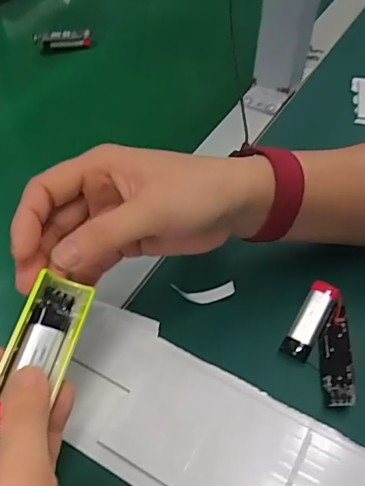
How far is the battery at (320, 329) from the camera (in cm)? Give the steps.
Edges: (315, 280), (332, 408)
Real size ~ 7.9 cm
Size in the image = sqrt((332 - 315)**2 + (408 - 280)**2) = 129 px
Focal length ~ 480 px
Depth = focal length * real size / size in the image = 480 * 7.9 / 129 = 29.4 cm
